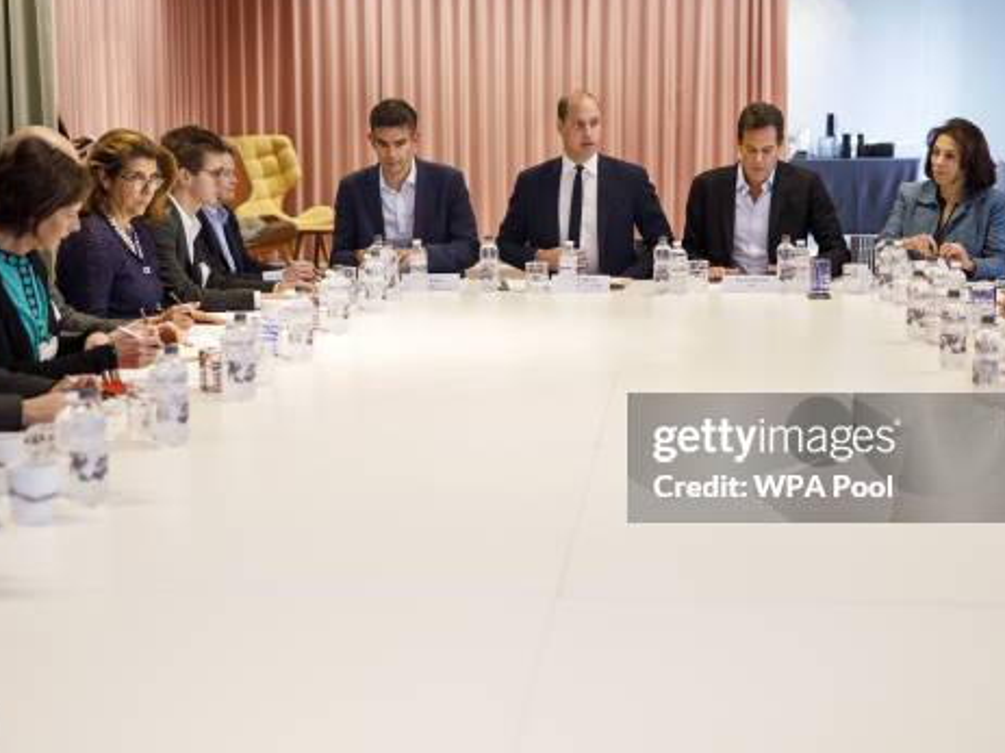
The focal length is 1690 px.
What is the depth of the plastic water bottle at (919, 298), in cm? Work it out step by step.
Endpoints: (920, 269), (913, 337)
Physical size ≈ 20.4 cm
Size in pixels = √((920 - 913)² + (337 - 269)²) = 68 px
Depth = focal length × physical size / size in pixels = 1690 × 20.4 / 68 = 507.0 cm
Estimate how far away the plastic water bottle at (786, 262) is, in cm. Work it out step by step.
Endpoints: (784, 235), (788, 289)
Physical size ≈ 20.4 cm
Size in pixels = √((788 - 784)² + (289 - 235)²) = 54 px
Depth = focal length × physical size / size in pixels = 1690 × 20.4 / 54 = 638.4 cm
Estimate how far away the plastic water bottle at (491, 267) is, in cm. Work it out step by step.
Endpoints: (488, 238), (491, 291)
Physical size ≈ 20.6 cm
Size in pixels = √((491 - 488)² + (291 - 238)²) = 53 px
Depth = focal length × physical size / size in pixels = 1690 × 20.6 / 53 = 656.9 cm
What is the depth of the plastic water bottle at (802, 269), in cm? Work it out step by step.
Endpoints: (804, 239), (800, 290)
Physical size ≈ 19.3 cm
Size in pixels = √((804 - 800)² + (290 - 239)²) = 51 px
Depth = focal length × physical size / size in pixels = 1690 × 19.3 / 51 = 639.5 cm
